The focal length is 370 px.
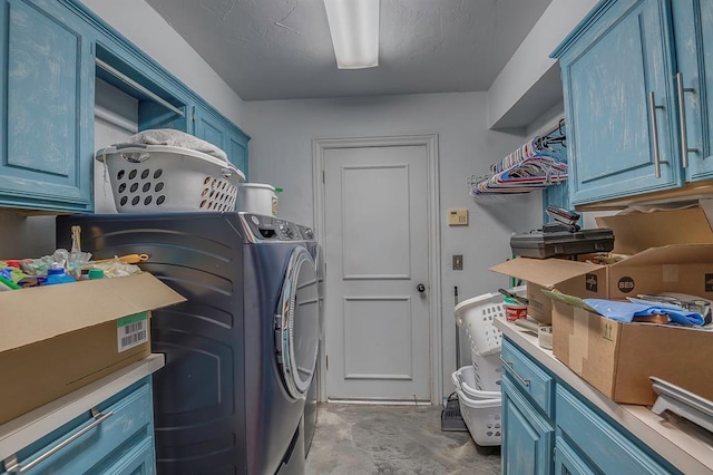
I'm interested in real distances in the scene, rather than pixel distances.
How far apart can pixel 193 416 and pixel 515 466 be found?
1.27 m

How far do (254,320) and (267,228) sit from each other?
36 centimetres

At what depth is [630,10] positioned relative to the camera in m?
1.16

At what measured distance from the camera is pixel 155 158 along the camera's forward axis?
1365mm

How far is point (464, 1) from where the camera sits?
177 centimetres

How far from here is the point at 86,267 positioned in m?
1.08

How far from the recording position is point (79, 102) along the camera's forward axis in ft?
4.17

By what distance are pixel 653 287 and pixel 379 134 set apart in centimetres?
215

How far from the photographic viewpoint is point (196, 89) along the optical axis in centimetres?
218

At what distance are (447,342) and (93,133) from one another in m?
2.53

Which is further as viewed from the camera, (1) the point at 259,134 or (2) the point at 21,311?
(1) the point at 259,134

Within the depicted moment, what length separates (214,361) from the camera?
1291 millimetres

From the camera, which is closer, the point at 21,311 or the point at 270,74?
the point at 21,311

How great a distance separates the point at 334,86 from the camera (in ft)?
8.85

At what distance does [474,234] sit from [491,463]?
1.51 metres

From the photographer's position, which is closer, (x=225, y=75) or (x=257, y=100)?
(x=225, y=75)

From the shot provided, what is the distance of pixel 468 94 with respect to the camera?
9.34ft

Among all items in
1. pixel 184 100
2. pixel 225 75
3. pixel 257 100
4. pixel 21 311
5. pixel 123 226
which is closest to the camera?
pixel 21 311

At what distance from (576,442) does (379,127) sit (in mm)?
2387

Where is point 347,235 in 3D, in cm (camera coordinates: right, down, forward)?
(-8, -1, 293)

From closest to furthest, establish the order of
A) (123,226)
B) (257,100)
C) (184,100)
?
1. (123,226)
2. (184,100)
3. (257,100)

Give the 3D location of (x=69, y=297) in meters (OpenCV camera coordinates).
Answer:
(-0.66, 0.14, 0.85)

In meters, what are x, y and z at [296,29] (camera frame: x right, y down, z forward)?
(-0.32, -1.11, 1.98)
